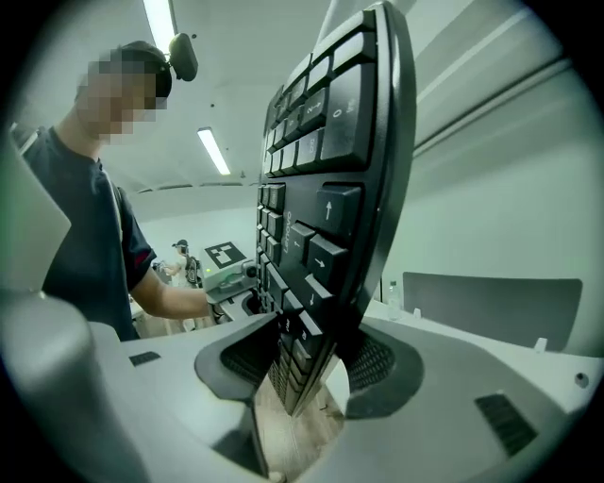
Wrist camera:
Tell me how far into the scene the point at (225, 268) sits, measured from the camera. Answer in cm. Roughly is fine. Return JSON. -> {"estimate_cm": 19}
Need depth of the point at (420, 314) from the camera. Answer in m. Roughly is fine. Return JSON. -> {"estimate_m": 0.60}
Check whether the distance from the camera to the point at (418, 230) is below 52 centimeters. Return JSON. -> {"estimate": false}
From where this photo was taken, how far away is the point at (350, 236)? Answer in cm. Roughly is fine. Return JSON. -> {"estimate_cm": 5}
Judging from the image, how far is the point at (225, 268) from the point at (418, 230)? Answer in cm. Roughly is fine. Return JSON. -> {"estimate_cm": 115}
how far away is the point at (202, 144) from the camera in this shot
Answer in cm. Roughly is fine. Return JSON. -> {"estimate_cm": 201}
